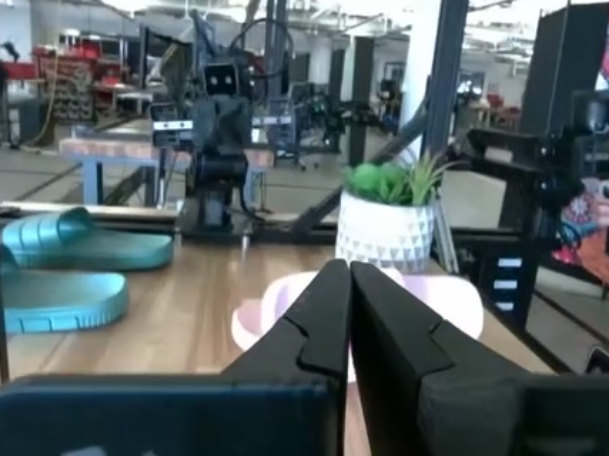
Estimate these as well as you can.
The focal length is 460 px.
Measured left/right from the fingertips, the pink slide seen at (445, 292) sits 12.8 centimeters right.
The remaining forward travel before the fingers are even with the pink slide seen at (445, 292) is 33.3 centimeters.
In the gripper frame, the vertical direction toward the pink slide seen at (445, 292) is down.
